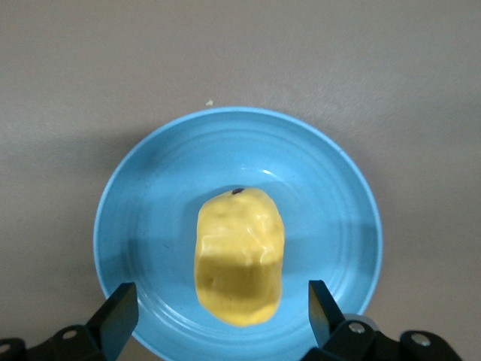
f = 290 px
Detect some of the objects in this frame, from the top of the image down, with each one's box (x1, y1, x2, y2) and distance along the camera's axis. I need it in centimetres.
1. blue plate: [94, 107, 382, 361], 20.8 cm
2. yellow potato: [195, 188, 284, 326], 16.5 cm

